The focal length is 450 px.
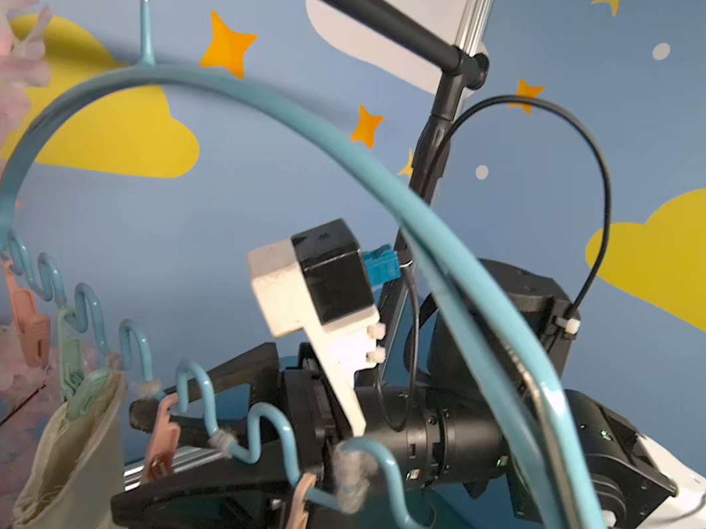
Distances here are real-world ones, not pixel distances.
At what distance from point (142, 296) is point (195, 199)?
0.136m

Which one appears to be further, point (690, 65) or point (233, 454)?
point (690, 65)

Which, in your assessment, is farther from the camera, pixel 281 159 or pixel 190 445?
pixel 281 159

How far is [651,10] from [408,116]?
1.256 feet

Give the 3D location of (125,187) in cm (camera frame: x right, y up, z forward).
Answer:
(-25.4, 7.7, 54.5)

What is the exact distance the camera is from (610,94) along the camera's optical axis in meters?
0.676

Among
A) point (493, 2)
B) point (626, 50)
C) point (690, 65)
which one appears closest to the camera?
point (690, 65)

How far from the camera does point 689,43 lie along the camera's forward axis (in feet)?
1.978

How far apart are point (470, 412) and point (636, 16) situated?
0.674 meters

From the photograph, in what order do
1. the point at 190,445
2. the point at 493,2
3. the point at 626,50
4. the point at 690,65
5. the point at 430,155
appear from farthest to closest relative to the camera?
the point at 493,2
the point at 626,50
the point at 690,65
the point at 430,155
the point at 190,445

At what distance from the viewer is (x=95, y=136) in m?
0.507

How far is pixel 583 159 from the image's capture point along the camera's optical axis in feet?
2.317

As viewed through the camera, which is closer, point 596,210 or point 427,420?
point 427,420

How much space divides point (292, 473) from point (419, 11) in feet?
2.410

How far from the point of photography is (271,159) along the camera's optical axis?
2.186 feet

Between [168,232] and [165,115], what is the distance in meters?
0.132

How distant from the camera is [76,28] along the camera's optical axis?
467 millimetres

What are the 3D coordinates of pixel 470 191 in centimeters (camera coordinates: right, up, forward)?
(22.8, 12.5, 85.5)

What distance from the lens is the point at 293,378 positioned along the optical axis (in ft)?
0.747

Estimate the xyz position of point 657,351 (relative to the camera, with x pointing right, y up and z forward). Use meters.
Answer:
(0.468, -0.126, 0.632)

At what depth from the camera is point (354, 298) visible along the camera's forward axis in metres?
0.185

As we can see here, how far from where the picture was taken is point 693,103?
600 millimetres

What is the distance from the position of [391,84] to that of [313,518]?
0.695 m
